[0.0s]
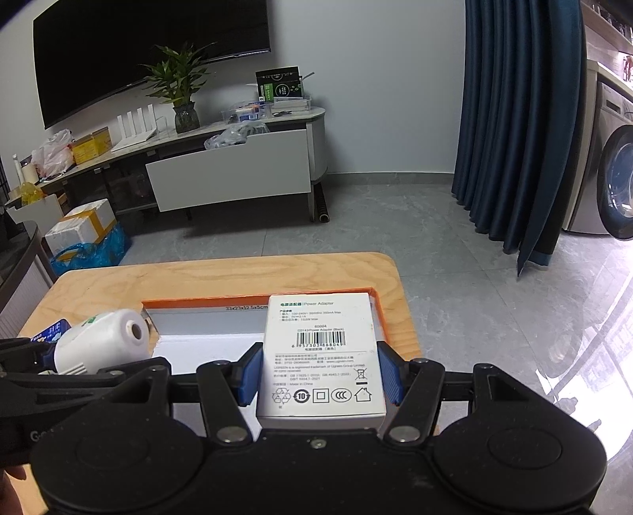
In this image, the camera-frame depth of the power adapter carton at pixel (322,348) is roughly 0.134 m.
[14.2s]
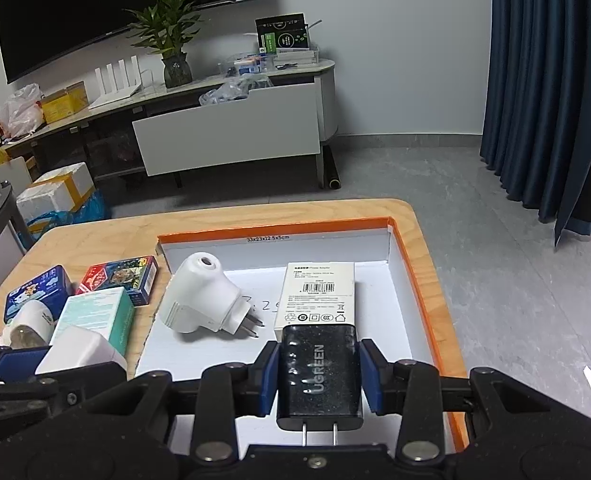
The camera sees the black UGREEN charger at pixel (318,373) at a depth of 0.124 m.
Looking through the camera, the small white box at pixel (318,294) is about 0.275 m away.
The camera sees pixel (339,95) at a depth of 1.466 m.
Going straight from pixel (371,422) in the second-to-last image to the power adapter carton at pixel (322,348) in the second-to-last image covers 0.041 m.
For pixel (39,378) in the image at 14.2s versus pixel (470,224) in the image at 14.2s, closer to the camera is pixel (39,378) in the image at 14.2s.
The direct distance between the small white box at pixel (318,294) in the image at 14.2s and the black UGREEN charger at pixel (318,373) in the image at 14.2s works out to 0.152 m.
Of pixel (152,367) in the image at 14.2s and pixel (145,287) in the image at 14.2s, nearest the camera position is pixel (152,367) in the image at 14.2s.
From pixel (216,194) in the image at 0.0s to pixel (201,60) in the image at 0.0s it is 0.675 m.
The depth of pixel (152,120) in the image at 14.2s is 1.042 m.
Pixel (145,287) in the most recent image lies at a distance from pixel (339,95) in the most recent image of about 1.367 m.
